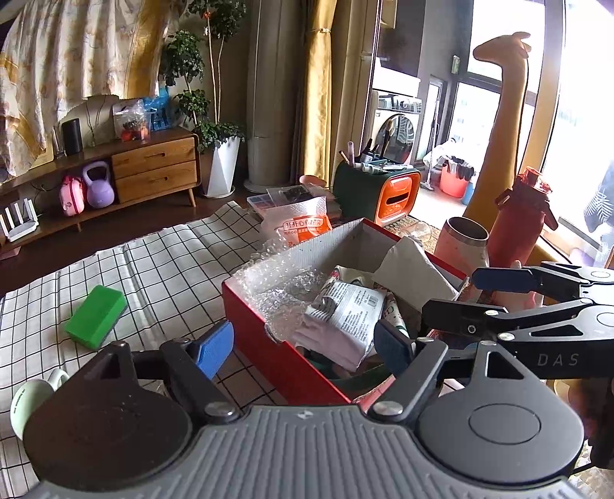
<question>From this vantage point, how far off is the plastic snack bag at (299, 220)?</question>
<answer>0.493 metres</answer>
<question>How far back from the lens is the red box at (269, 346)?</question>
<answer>0.284 metres</answer>
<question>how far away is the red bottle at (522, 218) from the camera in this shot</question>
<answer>0.398 metres</answer>
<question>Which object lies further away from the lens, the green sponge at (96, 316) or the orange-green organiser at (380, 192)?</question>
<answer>the orange-green organiser</answer>
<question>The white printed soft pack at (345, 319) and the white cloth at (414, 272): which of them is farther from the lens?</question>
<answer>the white cloth</answer>
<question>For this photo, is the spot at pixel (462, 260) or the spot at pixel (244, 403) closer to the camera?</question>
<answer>the spot at pixel (244, 403)</answer>
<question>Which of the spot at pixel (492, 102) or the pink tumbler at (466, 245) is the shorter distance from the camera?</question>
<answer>the pink tumbler at (466, 245)</answer>
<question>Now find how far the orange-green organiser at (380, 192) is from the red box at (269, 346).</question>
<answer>0.400 metres</answer>
